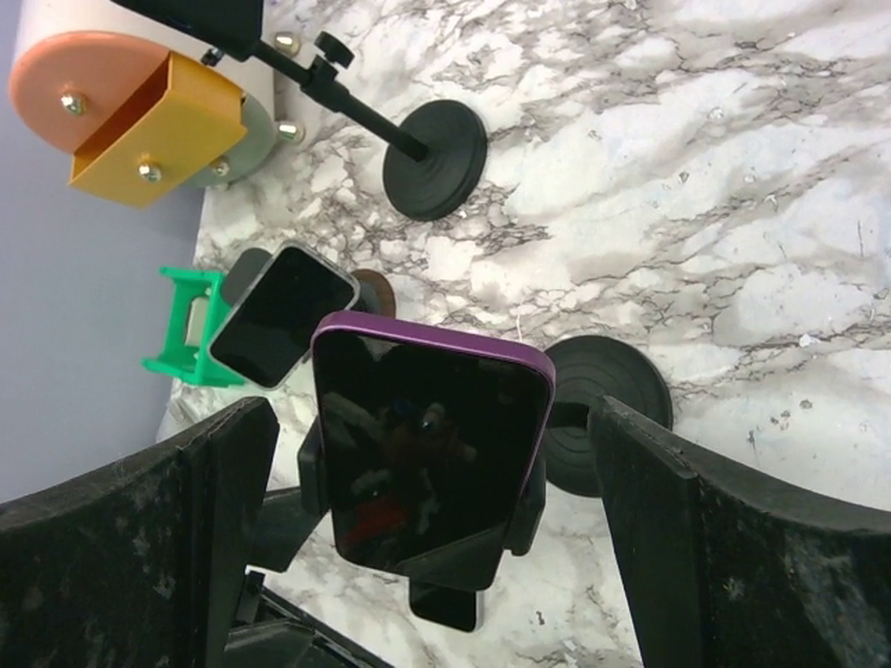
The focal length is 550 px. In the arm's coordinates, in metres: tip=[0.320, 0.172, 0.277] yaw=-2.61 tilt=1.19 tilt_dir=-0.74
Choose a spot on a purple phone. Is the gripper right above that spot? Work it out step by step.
Purple phone: at (435, 414)
Where the gripper would land: (457, 412)
Offset right in the image ≈ -0.009 m
Offset up in the image ≈ -0.001 m
Image right, in the arm's axes = (cos(yaw), sin(yaw)) = (cos(-2.61), sin(-2.61)) = (-0.862, -0.507)
Image up, in the arm's axes = (-sin(yaw), cos(yaw)) = (0.507, -0.862)
Move = offset right × image right + offset up × image up = -0.009 × (-0.862, -0.507) + (-0.001) × (0.507, -0.862) = (0.007, 0.005) m
Goal = tip + move = (0.320, 0.172) + (0.007, 0.005) = (0.327, 0.177) m
Length of the move = √(0.007² + 0.005²) = 0.009 m
Lined up (within 0.02 m)? 0.009 < 0.02, so yes
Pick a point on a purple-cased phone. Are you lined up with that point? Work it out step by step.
Purple-cased phone: at (344, 320)
Where the gripper would land: (457, 412)
Offset right in the image ≈ -0.016 m
Offset up in the image ≈ 0.024 m
Image right, in the arm's axes = (cos(yaw), sin(yaw)) = (cos(-2.61), sin(-2.61)) = (-0.862, -0.507)
Image up, in the arm's axes = (-sin(yaw), cos(yaw)) = (0.507, -0.862)
Move = offset right × image right + offset up × image up = -0.016 × (-0.862, -0.507) + 0.024 × (0.507, -0.862) = (0.026, -0.013) m
Goal = tip + move = (0.320, 0.172) + (0.026, -0.013) = (0.346, 0.159) m
Length of the move = √(0.026² + (-0.013)²) = 0.029 m
Lined up (within 0.02 m)? 0.029 ≥ 0.02, so no
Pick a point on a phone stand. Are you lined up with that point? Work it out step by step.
Phone stand: at (435, 160)
Where the gripper would land: (457, 412)
Offset right in the image ≈ -0.176 m
Offset up in the image ≈ 0.247 m
Image right, in the arm's axes = (cos(yaw), sin(yaw)) = (cos(-2.61), sin(-2.61)) = (-0.862, -0.507)
Image up, in the arm's axes = (-sin(yaw), cos(yaw)) = (0.507, -0.862)
Move = offset right × image right + offset up × image up = -0.176 × (-0.862, -0.507) + 0.247 × (0.507, -0.862) = (0.277, -0.124) m
Goal = tip + move = (0.320, 0.172) + (0.277, -0.124) = (0.597, 0.048) m
Length of the move = √(0.277² + (-0.124)²) = 0.303 m
Lined up (within 0.02 m)? 0.303 ≥ 0.02, so no
